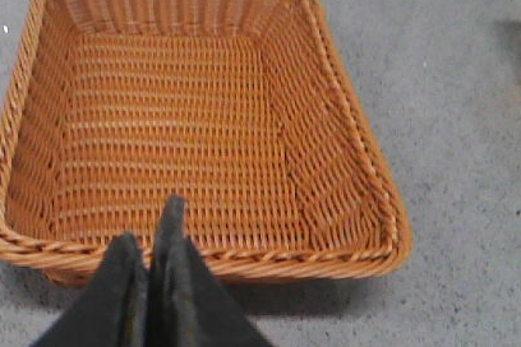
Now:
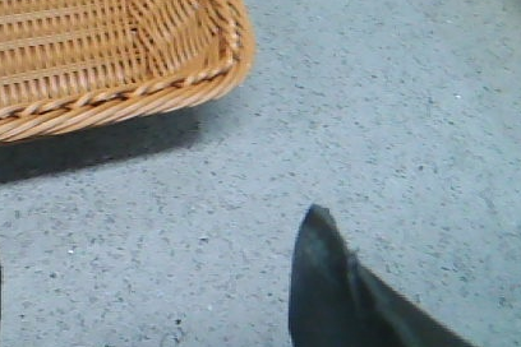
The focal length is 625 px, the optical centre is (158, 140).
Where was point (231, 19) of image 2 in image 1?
[392, 215]
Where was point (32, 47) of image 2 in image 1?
[218, 210]
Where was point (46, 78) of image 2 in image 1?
[228, 236]
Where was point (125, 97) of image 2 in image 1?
[302, 260]
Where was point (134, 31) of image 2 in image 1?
[301, 212]
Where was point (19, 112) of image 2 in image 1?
[220, 255]
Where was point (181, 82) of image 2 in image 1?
[349, 257]
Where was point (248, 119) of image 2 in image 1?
[394, 304]
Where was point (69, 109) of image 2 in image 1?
[258, 260]
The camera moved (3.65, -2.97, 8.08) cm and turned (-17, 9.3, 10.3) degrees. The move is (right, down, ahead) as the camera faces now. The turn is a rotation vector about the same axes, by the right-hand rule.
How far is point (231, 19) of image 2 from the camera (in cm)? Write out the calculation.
In image 1: (392, 215)
Lens distortion: small
With the camera's turn undone = (392, 215) rotated by (17, -9.3, -10.3) degrees = (278, -4)
Parallax in x = 278 − 231 = 47 px
Pixels from centre = 278 − 158 = 120 px
Depth = (focal length × move right − pixels from centre × move ahead) ÷ parallax = (625 × 3.65 − 120 × 8.08) ÷ 47 = (2281.25 − 969.6) ÷ 47 = 1311.65 ÷ 47 = 27.9 cm
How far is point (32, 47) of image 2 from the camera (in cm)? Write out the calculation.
In image 1: (218, 210)
Lens distortion: small
With the camera's turn undone = (218, 210) rotated by (17, -9.3, -10.3) degrees = (111, 21)
Parallax in x = 111 − 32 = 79 px
Pixels from centre = 111 − 158 = -47 px
Depth = (focal length × move right − pixels from centre × move ahead) ÷ parallax = (625 × 3.65 − (-47) × 8.08) ÷ 79 = (2281.25 − (-379.76)) ÷ 79 = 2661.01 ÷ 79 = 33.7 cm
